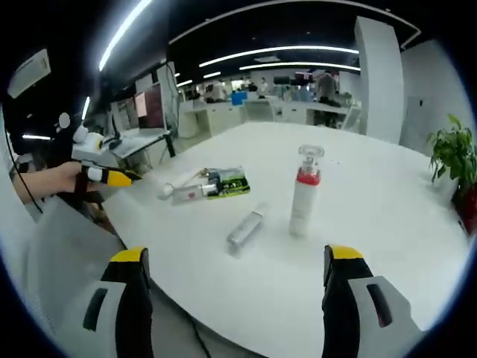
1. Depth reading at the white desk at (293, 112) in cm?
From the lens, the white desk at (293, 112) is about 214.0 centimeters away.
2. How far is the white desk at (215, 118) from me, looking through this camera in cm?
Looking through the camera, the white desk at (215, 118) is about 295.2 centimeters away.
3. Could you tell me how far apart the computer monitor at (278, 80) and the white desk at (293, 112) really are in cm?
The straight-line distance between the computer monitor at (278, 80) and the white desk at (293, 112) is 348.3 centimeters.
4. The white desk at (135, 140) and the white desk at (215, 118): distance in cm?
The distance of the white desk at (135, 140) from the white desk at (215, 118) is about 249.5 centimeters.
